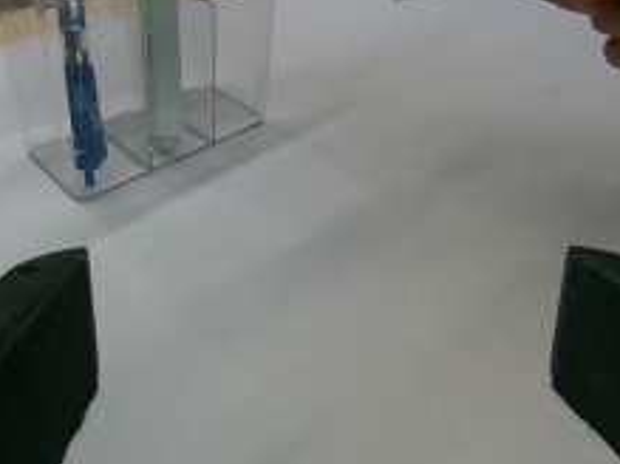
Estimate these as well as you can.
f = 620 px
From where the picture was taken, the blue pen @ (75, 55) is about 25.2 centimetres away.
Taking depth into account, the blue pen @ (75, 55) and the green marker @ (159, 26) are 4.2 centimetres apart.
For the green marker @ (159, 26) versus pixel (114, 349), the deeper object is the green marker @ (159, 26).
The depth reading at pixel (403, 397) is 23.6 centimetres.
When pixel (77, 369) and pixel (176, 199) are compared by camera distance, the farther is pixel (176, 199).
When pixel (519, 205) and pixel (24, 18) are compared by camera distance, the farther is pixel (519, 205).
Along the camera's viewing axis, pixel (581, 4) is 26.0 centimetres out.
